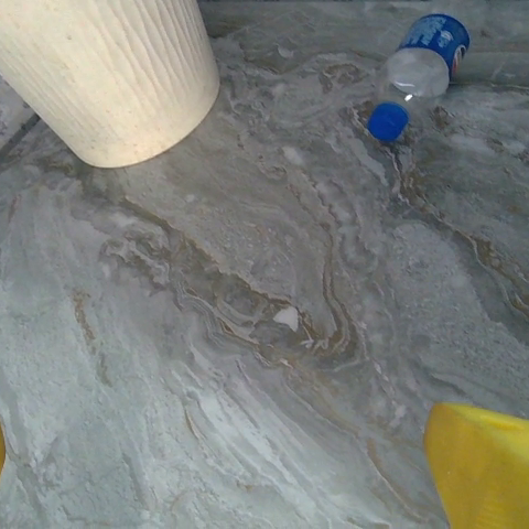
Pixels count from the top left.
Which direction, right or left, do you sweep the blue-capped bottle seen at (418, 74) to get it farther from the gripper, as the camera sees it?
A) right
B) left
A)
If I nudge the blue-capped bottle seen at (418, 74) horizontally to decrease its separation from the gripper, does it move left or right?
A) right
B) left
B)
